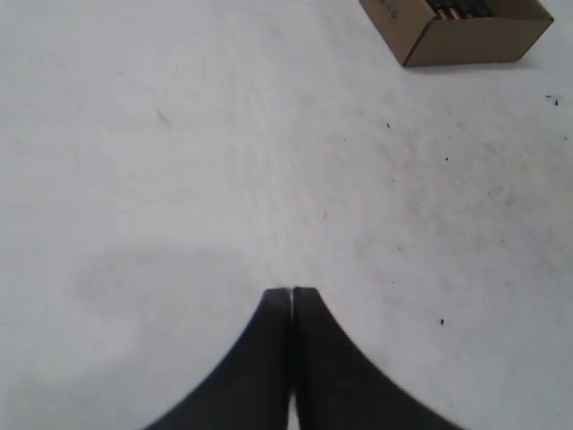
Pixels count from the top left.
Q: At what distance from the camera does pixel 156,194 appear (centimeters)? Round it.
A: 25 cm
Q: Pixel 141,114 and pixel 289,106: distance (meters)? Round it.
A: 0.10 m
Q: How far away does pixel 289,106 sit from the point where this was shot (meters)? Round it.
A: 0.32 m
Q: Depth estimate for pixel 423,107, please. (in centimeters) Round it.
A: 37 cm
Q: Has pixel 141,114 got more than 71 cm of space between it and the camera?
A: No
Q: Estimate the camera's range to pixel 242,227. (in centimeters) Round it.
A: 26 cm
